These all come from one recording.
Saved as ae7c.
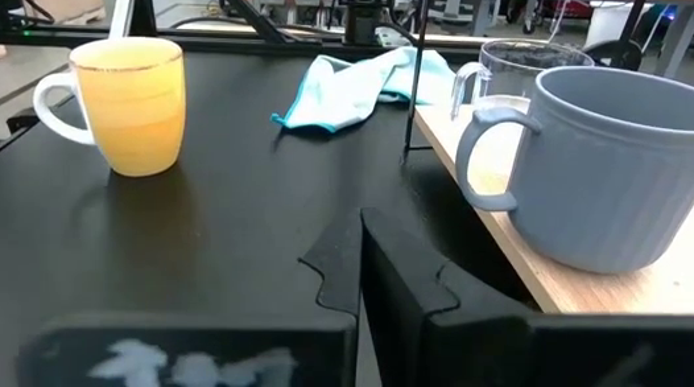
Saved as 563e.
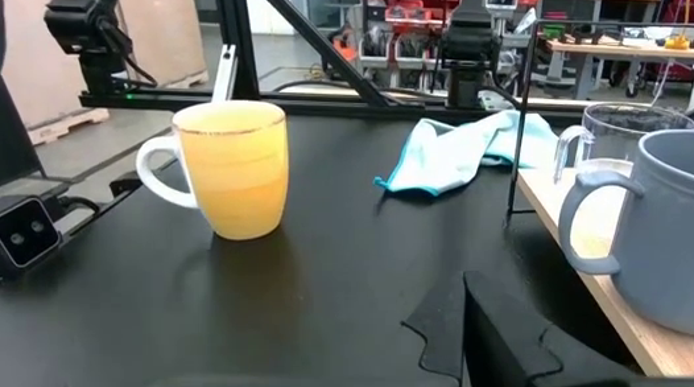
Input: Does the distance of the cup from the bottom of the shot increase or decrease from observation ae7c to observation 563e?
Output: decrease
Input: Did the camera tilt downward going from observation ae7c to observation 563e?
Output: no
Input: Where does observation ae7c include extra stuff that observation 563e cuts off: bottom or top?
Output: bottom
